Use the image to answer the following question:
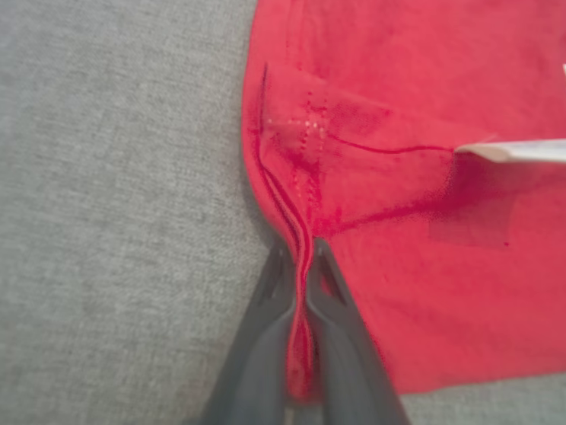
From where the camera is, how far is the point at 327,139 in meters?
0.105

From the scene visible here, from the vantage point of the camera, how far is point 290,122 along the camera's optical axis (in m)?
0.101

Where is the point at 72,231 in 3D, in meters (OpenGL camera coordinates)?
(-0.049, -0.005, -0.091)

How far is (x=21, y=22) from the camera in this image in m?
0.113

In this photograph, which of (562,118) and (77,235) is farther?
(562,118)

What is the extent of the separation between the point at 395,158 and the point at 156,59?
7.9 centimetres

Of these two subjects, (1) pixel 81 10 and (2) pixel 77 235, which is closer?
(2) pixel 77 235

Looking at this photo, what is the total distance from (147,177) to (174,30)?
0.183 ft

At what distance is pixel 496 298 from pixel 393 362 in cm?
3.6

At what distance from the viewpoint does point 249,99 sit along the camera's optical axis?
11.2 centimetres

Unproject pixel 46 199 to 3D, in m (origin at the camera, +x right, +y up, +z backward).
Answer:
(-0.057, 0.003, -0.093)

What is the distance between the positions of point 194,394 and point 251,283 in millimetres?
26

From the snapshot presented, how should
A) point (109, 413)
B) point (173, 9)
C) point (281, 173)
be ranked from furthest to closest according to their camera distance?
point (173, 9)
point (281, 173)
point (109, 413)

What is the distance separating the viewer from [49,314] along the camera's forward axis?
0.275 feet

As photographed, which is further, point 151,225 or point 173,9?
point 173,9

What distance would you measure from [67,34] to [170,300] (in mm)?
88

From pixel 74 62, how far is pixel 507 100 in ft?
0.483

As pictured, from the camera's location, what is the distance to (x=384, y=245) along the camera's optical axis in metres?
0.101

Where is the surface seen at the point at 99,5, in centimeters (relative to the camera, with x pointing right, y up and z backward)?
(-6.0, 6.7, -12.2)

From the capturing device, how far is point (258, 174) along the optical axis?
3.92 inches

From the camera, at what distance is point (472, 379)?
9.2 cm

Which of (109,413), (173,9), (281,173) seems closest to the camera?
(109,413)

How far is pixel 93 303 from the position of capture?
8.6 cm
